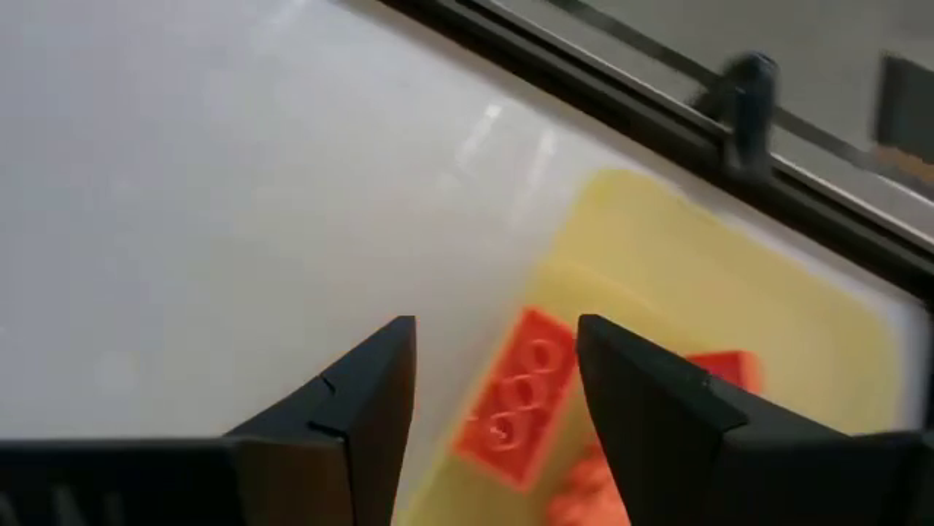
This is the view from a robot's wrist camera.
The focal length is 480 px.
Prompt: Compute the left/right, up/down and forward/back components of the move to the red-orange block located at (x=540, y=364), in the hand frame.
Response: right 19 mm / down 49 mm / forward 64 mm

